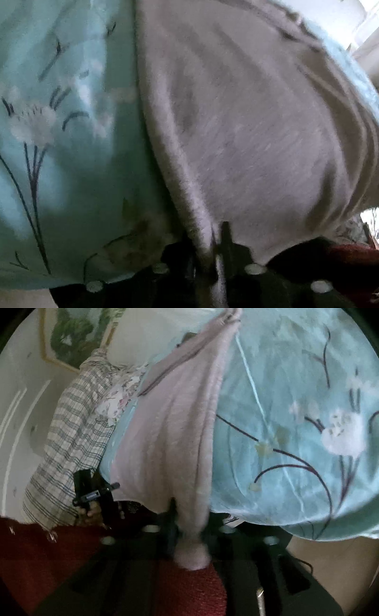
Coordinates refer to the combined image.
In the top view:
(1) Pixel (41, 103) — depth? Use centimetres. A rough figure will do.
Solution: 11
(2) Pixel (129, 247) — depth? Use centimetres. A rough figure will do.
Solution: 10
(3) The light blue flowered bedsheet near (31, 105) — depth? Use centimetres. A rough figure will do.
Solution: 10
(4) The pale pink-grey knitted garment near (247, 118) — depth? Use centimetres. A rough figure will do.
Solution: 15
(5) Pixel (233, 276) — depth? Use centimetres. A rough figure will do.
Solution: 7
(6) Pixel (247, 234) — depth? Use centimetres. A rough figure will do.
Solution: 13
